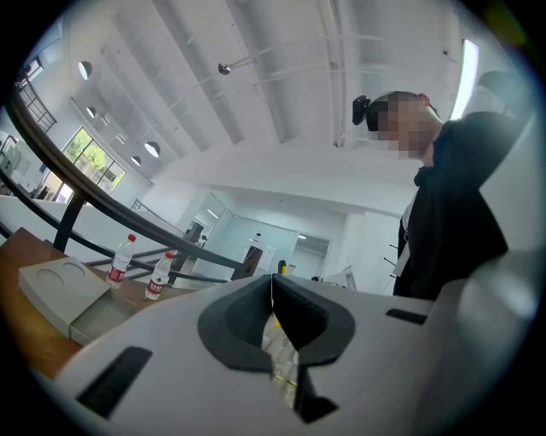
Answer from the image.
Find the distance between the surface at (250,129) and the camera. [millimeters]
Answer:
about 2794 millimeters
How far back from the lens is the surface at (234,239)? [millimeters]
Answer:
about 3997 millimeters
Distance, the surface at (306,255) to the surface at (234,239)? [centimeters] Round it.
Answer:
about 230 centimeters
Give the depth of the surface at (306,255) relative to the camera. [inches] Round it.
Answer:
about 141 inches
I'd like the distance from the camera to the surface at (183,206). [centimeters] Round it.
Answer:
about 311 centimeters
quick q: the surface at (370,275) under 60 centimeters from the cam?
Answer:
no
